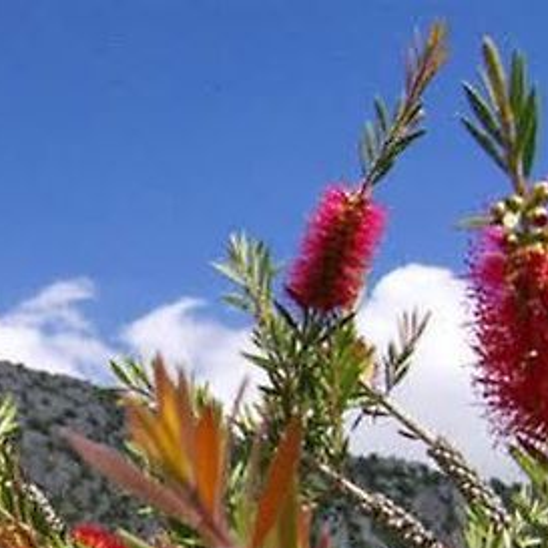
Q: Say the depth of the rosette of young leaves at <231, 544>. I need it in m. Return JSON.
A: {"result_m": 0.756}
Q: Depth comparison between the orange tinted leaf at <278, 484> and the pink flower spike at <336, 251>: which is farther? Return JSON.
A: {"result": "pink flower spike"}
Q: Estimate the real-world distance between the rosette of young leaves at <231, 544> and the pink flower spike at <336, 251>. I need it in m. Return JSON.
A: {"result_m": 0.645}
